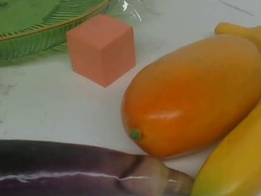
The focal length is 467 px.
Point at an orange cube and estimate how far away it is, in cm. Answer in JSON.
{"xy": [102, 48], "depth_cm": 32.5}
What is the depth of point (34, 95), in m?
0.34
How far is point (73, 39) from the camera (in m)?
0.34
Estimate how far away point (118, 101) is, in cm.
33.7
